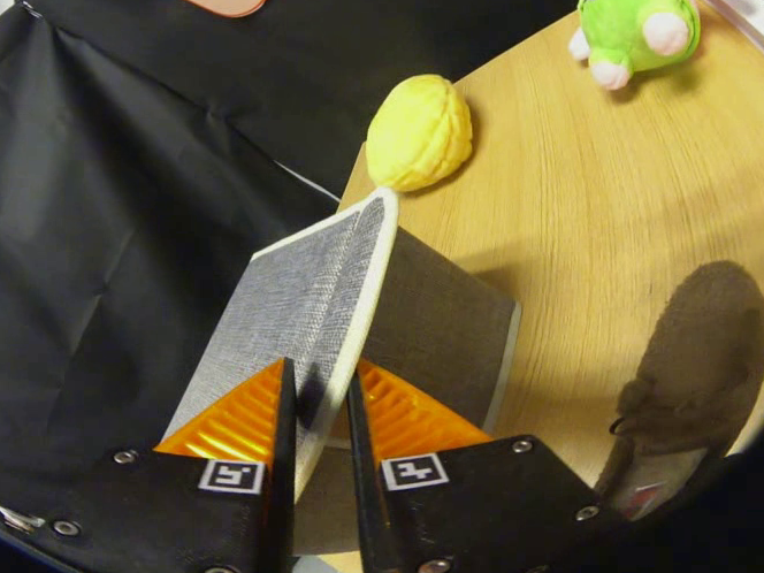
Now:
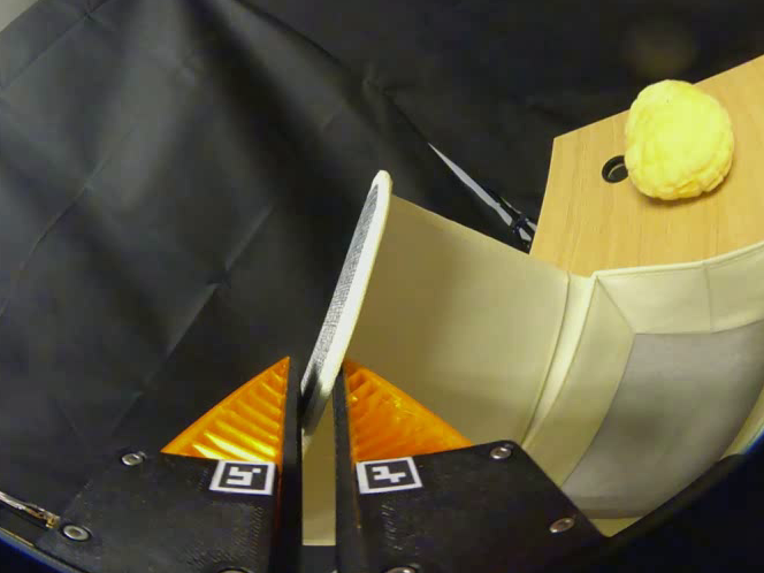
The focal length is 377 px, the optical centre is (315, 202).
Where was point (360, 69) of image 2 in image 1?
[204, 101]
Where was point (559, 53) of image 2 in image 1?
[356, 65]
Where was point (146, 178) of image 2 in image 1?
[38, 215]
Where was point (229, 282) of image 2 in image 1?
[109, 293]
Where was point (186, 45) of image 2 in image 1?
[61, 98]
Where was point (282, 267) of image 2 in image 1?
[149, 278]
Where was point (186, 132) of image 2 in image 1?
[65, 174]
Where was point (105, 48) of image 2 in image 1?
[0, 107]
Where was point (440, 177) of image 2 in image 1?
[292, 191]
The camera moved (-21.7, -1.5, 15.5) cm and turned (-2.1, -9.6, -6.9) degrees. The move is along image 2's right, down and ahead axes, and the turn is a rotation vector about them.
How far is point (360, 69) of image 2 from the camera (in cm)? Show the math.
Match in image 1: (204, 101)
Lens distortion: too large to triangulate
Depth by eye ~ 90.1 cm
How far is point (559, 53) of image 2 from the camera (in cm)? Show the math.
Match in image 1: (356, 65)
Lens distortion: too large to triangulate
Depth by eye ~ 56.3 cm
